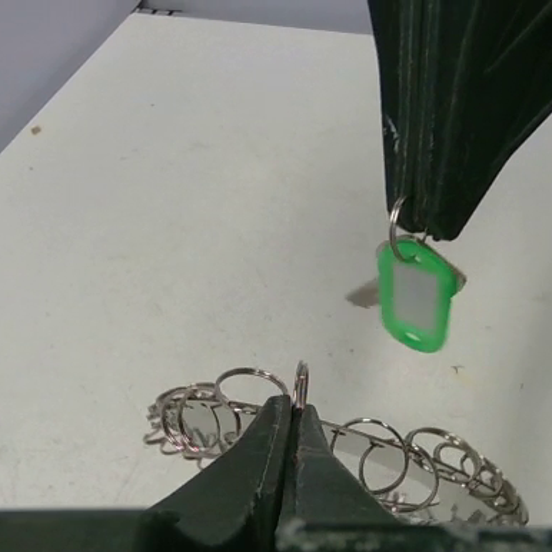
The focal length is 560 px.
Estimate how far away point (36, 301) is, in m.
0.545
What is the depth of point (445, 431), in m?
0.421
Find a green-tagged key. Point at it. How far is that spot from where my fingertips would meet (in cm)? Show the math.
Where the fingertips would meet: pixel (291, 414), depth ≈ 14.9 cm
Green-tagged key: pixel (419, 285), depth ≈ 15.4 cm
Forward = object depth − fingertip depth = 15.4 − 14.9 = 0.5 cm
Right of the fingertips ≈ 3.5 cm
Down from the fingertips ≈ -3.5 cm
Distance = √(forward² + right² + down²) = √(0.5² + 3.5² + (-3.5)²) = 5.0 cm
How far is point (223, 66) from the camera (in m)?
0.701
